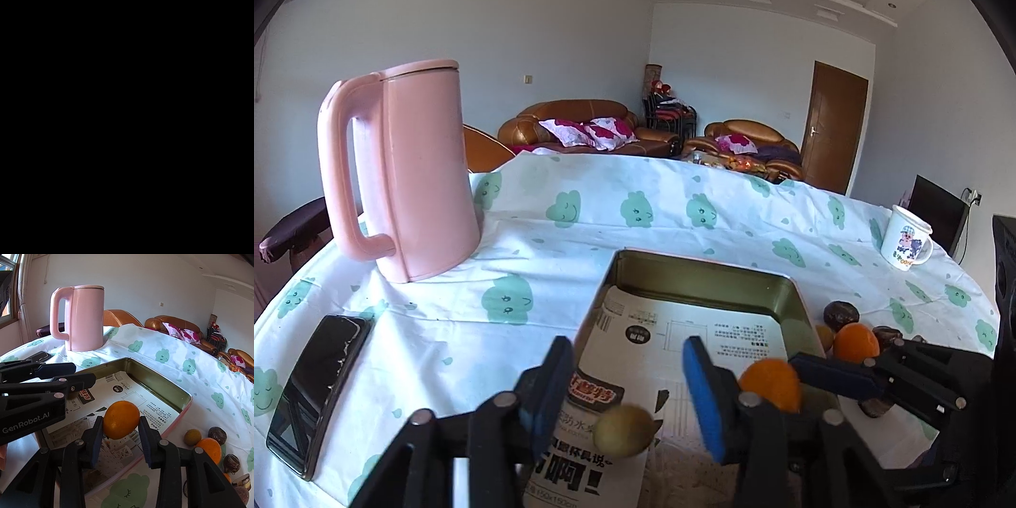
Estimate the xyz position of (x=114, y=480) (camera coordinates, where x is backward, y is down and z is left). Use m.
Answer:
(-0.069, 0.077, 0.008)

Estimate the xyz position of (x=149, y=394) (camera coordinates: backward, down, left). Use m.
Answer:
(-0.223, 0.026, -0.042)

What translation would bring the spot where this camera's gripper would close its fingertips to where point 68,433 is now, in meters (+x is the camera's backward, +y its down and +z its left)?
(-0.011, 0.025, 0.072)

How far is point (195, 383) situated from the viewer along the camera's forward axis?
0.287 metres

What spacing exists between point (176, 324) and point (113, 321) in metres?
2.003

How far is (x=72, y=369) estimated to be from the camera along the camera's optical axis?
15.2 cm

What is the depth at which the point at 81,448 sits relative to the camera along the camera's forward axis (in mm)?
65

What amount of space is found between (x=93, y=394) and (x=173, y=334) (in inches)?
93.25

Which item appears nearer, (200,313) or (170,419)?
(170,419)

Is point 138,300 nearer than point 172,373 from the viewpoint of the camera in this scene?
No

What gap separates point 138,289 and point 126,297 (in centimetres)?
34.3

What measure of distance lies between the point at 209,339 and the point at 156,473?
437.7 centimetres

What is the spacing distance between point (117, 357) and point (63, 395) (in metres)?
0.258

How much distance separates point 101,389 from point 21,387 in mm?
158

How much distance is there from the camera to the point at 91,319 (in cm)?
31.7

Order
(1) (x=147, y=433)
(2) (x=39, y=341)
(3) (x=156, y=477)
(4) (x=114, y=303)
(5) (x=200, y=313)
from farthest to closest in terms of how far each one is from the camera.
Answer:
(5) (x=200, y=313) > (4) (x=114, y=303) > (2) (x=39, y=341) > (3) (x=156, y=477) > (1) (x=147, y=433)

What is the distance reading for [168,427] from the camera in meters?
0.115

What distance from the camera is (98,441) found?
0.081 metres

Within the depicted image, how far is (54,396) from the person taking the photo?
66 mm

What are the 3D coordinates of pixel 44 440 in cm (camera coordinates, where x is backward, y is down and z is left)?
(-11.1, 7.5, 10.5)

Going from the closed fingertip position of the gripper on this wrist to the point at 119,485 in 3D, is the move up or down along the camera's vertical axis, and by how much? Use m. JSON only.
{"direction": "down", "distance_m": 0.070}

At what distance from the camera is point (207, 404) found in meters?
0.224

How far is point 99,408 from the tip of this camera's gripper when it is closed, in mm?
67

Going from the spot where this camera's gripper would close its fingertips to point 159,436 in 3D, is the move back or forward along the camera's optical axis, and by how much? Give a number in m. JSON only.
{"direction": "back", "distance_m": 0.045}

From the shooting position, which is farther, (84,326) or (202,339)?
(202,339)

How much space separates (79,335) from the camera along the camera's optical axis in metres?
0.330

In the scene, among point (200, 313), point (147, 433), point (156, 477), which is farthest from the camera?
point (200, 313)
